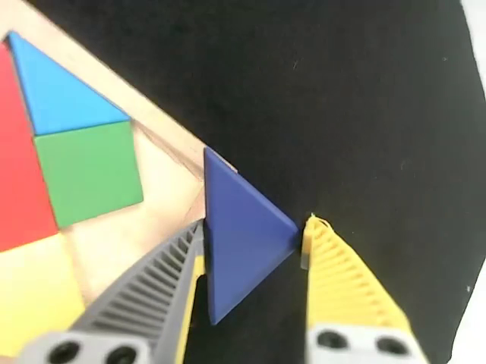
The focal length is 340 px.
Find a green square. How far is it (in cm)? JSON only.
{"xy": [88, 164], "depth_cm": 14.0}
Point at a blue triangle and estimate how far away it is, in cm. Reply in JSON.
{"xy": [63, 104], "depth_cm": 13.2}
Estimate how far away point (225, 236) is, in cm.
12.6
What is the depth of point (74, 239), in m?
0.14
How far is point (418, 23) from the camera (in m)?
0.29
